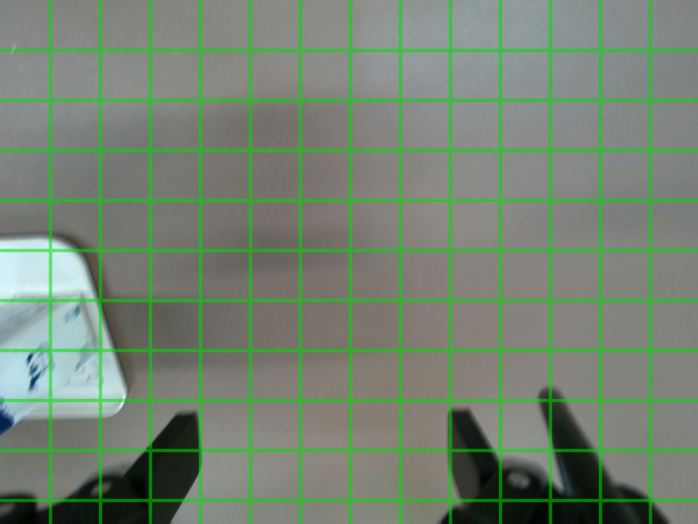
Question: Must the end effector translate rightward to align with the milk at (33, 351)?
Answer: nope

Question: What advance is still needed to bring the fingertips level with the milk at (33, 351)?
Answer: Looking down the gripper's axis, the fingertips are behind the milk at (33, 351) by 0.21 m.

